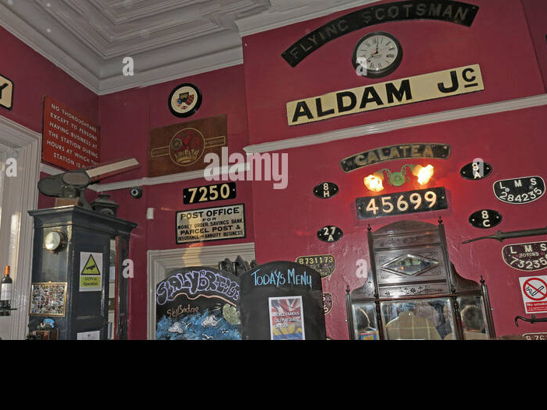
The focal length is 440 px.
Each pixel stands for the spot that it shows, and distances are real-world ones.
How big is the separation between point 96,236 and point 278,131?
90.2 inches

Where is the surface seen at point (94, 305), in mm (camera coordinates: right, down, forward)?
(-1871, 1044, 4449)

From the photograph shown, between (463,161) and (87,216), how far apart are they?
148 inches

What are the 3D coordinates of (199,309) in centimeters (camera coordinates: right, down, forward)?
(-59, 81, 340)

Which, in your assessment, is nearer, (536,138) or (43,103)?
(536,138)

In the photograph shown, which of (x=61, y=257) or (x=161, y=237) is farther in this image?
(x=161, y=237)

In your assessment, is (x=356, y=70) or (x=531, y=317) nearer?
(x=531, y=317)

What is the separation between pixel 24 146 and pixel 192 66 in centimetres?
234

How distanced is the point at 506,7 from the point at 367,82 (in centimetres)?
145

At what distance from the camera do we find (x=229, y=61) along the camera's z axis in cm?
570

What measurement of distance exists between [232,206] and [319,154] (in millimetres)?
1307

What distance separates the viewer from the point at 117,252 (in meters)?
5.03

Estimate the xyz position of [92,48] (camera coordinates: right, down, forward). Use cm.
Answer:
(-239, -206, 562)

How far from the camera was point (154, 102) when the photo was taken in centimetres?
595

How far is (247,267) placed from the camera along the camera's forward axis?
13.1ft

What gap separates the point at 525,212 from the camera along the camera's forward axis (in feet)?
12.8

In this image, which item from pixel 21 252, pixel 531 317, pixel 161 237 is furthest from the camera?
pixel 161 237

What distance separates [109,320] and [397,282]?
310 cm

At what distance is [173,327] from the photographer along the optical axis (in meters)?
3.45

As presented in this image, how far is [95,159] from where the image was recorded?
230 inches

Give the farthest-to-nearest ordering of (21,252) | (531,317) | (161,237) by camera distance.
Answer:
(161,237)
(21,252)
(531,317)

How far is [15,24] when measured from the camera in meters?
4.67

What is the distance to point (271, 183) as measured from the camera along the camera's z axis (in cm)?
467
